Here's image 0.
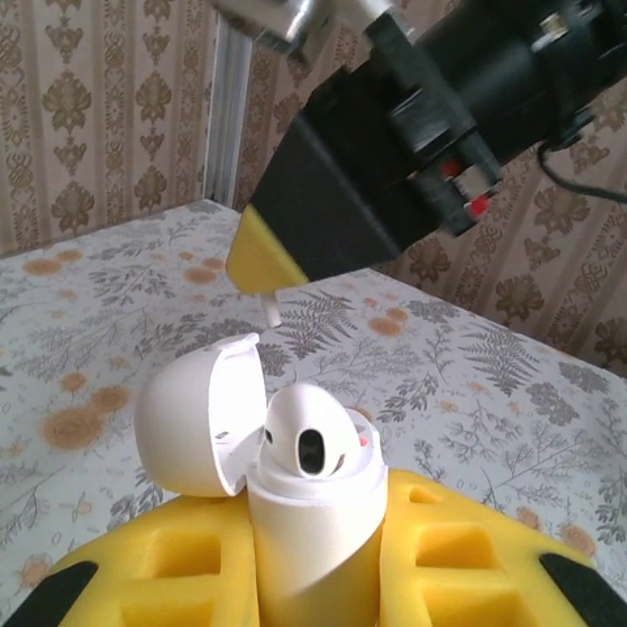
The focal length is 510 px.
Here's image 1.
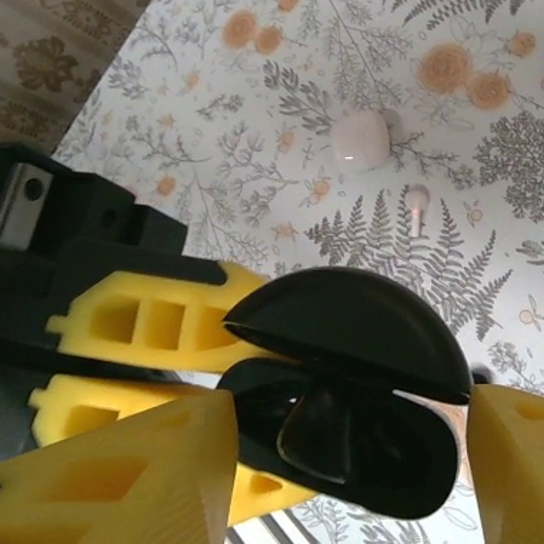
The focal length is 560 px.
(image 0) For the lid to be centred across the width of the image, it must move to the right.
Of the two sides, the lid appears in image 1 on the right.
